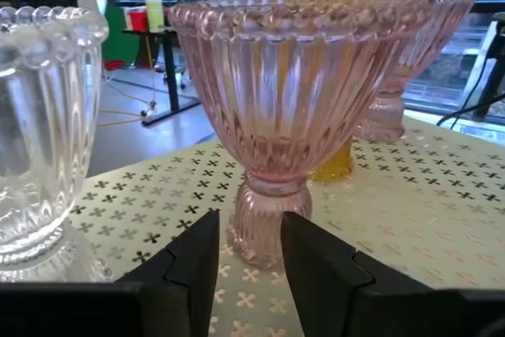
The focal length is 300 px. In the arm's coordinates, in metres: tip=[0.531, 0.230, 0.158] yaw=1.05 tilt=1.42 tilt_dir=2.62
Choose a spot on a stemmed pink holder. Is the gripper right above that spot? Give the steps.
Stemmed pink holder: pixel (295, 111)
Going straight down, the gripper lands at: (249, 224)
Offset right in the picture ~ 0.009 m
Offset up in the picture ~ -0.011 m (as if seen from straight overhead; perspective puts the point's pixel above the landing spot)
Picture right, in the arm's axes = (cos(yaw), sin(yaw)) = (cos(1.05), sin(1.05)) = (0.498, 0.867)
Picture up, in the arm's axes = (-sin(yaw), cos(yaw)) = (-0.867, 0.498)
Move = offset right * picture right + offset up * picture up = 0.009 * (0.498, 0.867) + (-0.011) * (-0.867, 0.498) = (0.014, 0.002) m
New position = tip + move = (0.531, 0.230) + (0.014, 0.002) = (0.545, 0.232) m
Distance to move = sqrt(0.014**2 + 0.002**2) = 0.014 m
Lined up (within 0.02 m)? 0.014 < 0.02, so yes
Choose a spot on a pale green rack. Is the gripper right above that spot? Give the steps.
Pale green rack: pixel (443, 215)
Going straight down, the gripper lands at: (249, 224)
Offset right in the picture ~ 0.093 m
Offset up in the picture ~ 0.026 m
Picture right, in the arm's axes = (cos(yaw), sin(yaw)) = (cos(1.05), sin(1.05)) = (0.498, 0.867)
Picture up, in the arm's axes = (-sin(yaw), cos(yaw)) = (-0.867, 0.498)
Move = offset right * picture right + offset up * picture up = 0.093 * (0.498, 0.867) + 0.026 * (-0.867, 0.498) = (0.024, 0.094) m
New position = tip + move = (0.531, 0.230) + (0.024, 0.094) = (0.555, 0.324) m
Distance to move = sqrt(0.024**2 + 0.094**2) = 0.097 m
Lined up (within 0.02 m)? 0.097 >= 0.02, so no
